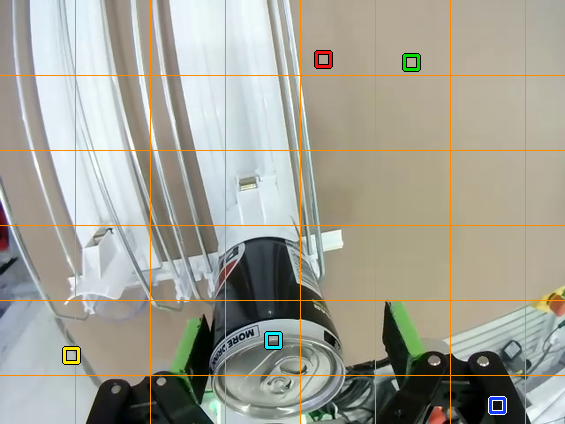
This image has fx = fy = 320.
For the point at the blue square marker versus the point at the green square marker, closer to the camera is the point at the blue square marker.
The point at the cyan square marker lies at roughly 11.0 cm from the camera.
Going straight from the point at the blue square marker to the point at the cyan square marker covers 7.9 cm.
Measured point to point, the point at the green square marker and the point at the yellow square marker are 182.9 cm apart.
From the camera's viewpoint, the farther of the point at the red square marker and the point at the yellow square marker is the point at the yellow square marker.
